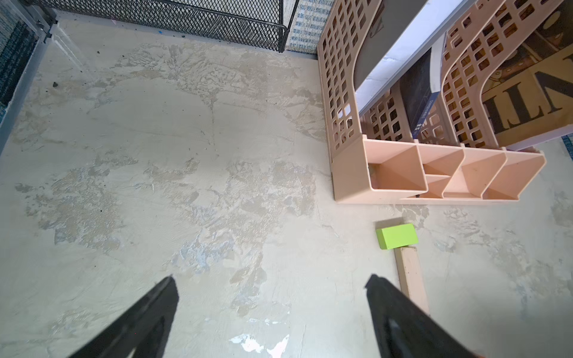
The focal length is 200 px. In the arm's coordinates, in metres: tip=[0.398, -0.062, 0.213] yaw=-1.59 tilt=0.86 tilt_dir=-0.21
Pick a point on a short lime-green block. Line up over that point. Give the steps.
Short lime-green block: at (394, 236)
Where the gripper would land: (248, 269)
Offset right in the picture ≈ 0.223 m
Offset up in the picture ≈ 0.040 m
Picture right, in the arm's axes = (cos(yaw), sin(yaw)) = (cos(-1.59), sin(-1.59)) = (-0.019, -1.000)
Picture up, in the arm's axes = (-sin(yaw), cos(yaw)) = (1.000, -0.019)
Move = offset right × picture right + offset up × picture up = 0.223 × (-0.019, -1.000) + 0.040 × (1.000, -0.019) = (0.036, -0.224) m
Target = tip + move = (0.398, -0.062) + (0.036, -0.224) = (0.434, -0.286) m
Length of the move = √(0.036² + (-0.224)²) = 0.227 m
Lined up to begin with (within 0.02 m)? 0.227 ≥ 0.02, so no
